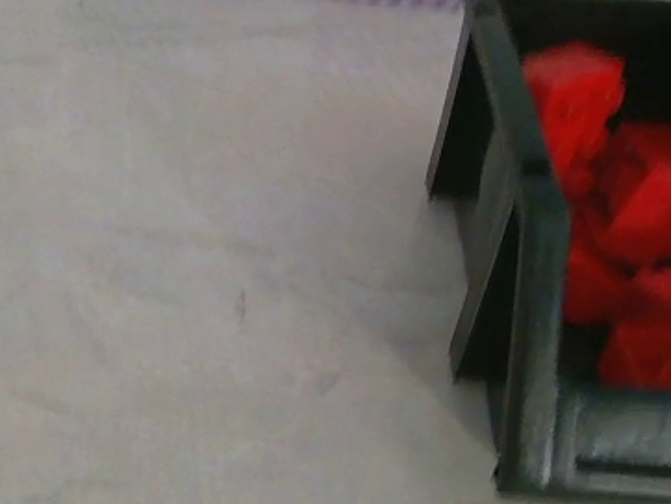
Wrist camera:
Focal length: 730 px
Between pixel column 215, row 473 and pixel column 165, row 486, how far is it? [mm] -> about 14 mm
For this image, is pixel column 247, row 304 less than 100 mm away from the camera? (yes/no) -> no
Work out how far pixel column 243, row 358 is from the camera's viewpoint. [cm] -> about 23.0 cm
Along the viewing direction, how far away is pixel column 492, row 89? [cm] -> about 21.4 cm
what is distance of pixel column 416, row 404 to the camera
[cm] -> about 22.4 cm
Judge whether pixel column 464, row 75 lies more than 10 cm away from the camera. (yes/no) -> yes
